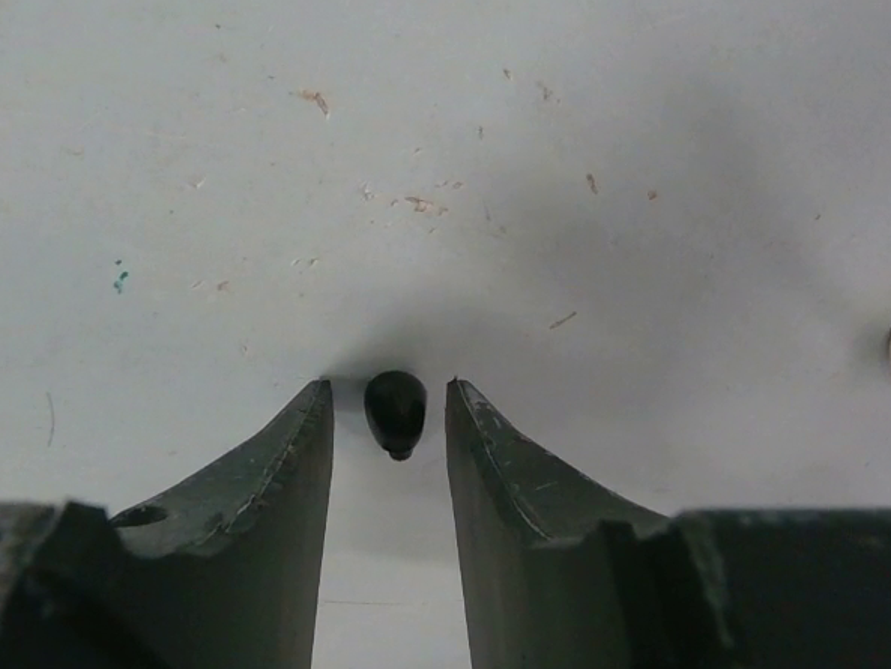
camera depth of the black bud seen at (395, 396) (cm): 15
